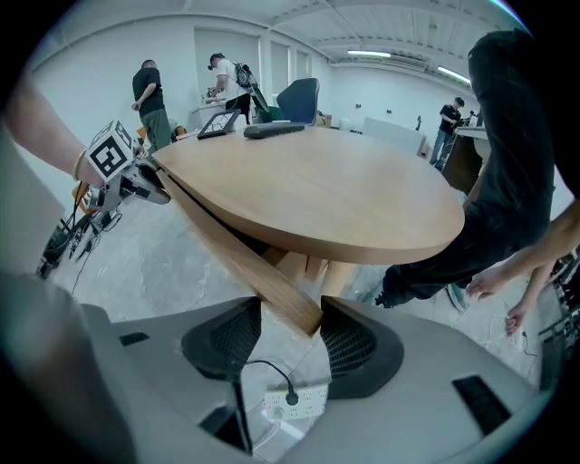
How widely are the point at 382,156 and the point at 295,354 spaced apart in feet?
1.750

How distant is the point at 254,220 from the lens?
71 mm

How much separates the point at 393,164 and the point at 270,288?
21.6 centimetres

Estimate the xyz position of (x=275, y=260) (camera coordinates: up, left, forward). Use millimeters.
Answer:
(-24, 12, 107)

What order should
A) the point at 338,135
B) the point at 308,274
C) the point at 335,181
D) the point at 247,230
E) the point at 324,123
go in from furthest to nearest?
the point at 324,123
the point at 338,135
the point at 308,274
the point at 335,181
the point at 247,230

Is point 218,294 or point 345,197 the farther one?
point 218,294

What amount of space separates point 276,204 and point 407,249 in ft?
0.250

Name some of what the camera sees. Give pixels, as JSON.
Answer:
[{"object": "white power strip", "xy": [309, 402]}]

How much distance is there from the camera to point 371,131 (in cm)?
135.9

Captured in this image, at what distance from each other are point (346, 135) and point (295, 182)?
0.318 metres

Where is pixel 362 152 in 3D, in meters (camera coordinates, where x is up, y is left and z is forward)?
(0.121, -0.114, 0.181)

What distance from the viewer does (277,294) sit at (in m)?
0.093

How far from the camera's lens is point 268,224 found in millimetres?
69

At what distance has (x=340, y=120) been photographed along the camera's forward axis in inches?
159.60

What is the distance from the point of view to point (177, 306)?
1.314 feet

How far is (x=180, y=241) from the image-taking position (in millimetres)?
625

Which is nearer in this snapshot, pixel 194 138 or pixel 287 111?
pixel 194 138

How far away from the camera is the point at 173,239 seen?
631 mm
